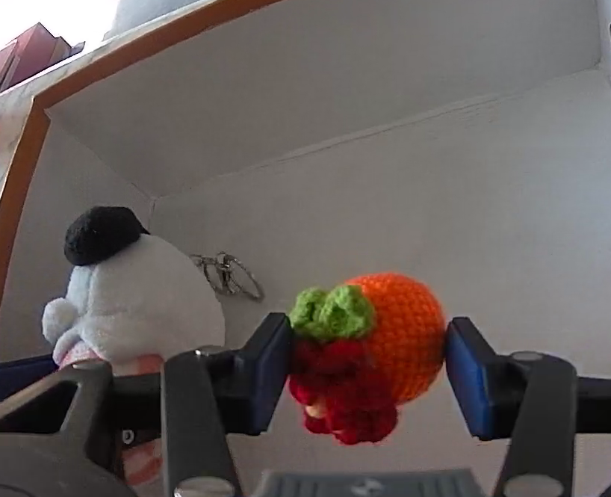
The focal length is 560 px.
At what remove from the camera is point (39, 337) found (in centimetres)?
26.0

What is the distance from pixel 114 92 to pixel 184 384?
216mm

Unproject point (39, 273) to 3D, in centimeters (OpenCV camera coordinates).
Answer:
(-13.8, 1.6, 26.8)

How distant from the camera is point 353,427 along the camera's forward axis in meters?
0.125

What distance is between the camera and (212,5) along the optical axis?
8.91 inches

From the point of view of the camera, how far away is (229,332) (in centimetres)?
29.3

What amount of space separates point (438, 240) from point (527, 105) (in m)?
0.085

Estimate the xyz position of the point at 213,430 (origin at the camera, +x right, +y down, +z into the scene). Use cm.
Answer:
(-1.3, 2.5, 7.5)

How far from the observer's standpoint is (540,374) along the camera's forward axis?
0.090m

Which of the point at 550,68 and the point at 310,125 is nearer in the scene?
the point at 550,68

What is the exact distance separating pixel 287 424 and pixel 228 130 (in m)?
0.153

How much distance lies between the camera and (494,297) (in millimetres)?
236

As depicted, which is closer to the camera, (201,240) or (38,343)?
(38,343)

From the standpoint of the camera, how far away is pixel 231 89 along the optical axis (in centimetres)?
26.3

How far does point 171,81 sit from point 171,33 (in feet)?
0.092

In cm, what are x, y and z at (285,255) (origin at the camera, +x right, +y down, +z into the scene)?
(-1.0, 0.4, 29.6)

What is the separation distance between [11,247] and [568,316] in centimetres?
25.9

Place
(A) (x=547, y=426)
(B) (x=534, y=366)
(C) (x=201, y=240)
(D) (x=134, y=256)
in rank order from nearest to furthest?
(A) (x=547, y=426), (B) (x=534, y=366), (D) (x=134, y=256), (C) (x=201, y=240)

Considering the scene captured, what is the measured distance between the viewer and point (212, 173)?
32.8 centimetres

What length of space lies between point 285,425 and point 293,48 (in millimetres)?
173

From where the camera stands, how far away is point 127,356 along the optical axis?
0.196 meters

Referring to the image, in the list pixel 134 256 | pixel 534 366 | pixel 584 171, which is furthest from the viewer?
pixel 584 171

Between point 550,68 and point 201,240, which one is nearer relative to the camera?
point 550,68
